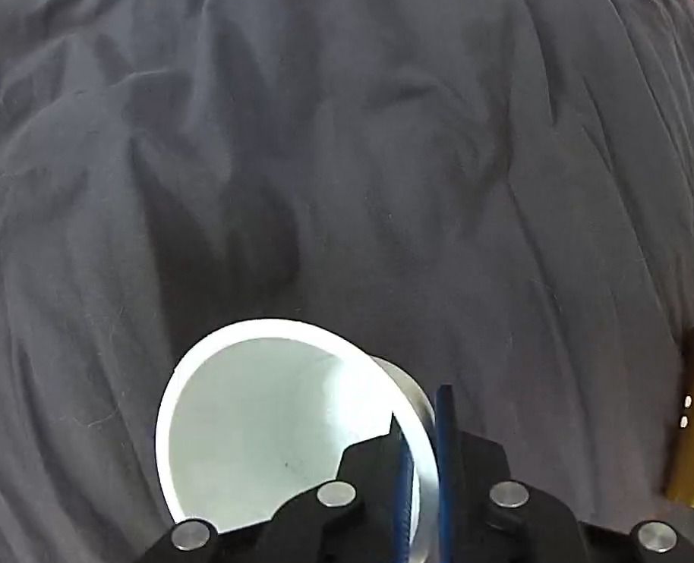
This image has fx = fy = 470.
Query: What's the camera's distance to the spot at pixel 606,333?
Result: 0.211 m.
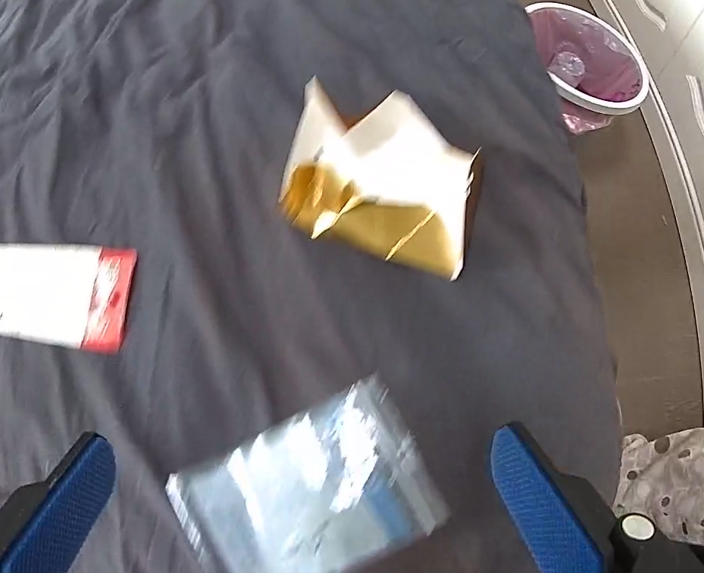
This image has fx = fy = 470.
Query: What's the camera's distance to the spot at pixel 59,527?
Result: 0.069 m.
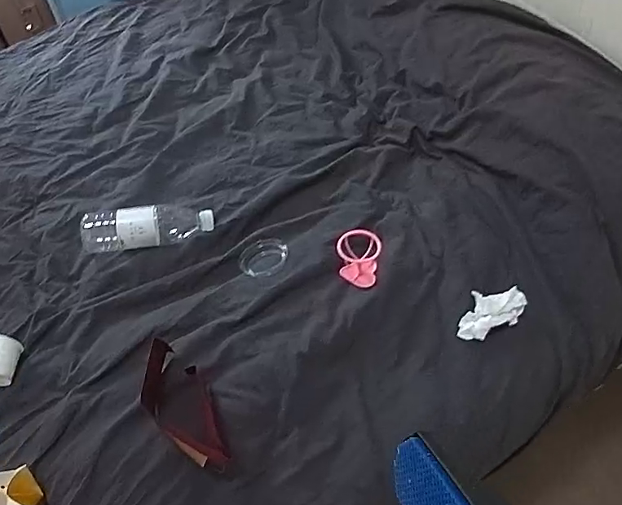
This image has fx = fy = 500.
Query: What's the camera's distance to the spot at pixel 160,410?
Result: 0.581 m.
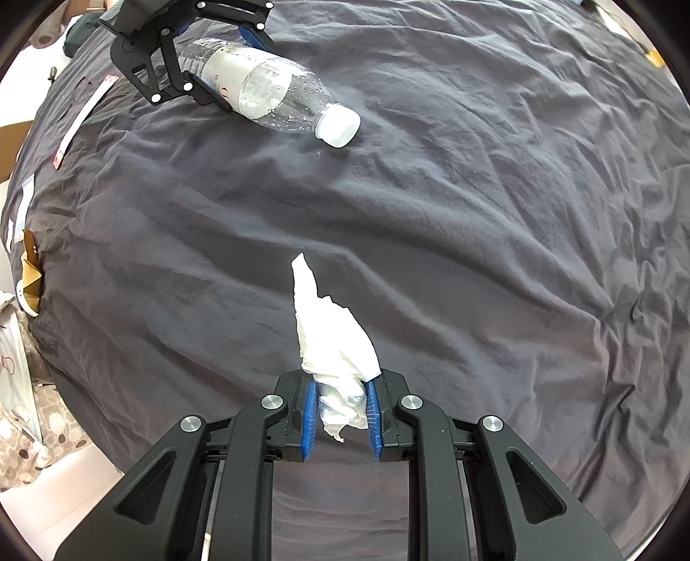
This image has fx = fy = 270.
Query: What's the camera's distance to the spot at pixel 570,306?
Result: 0.148 m.
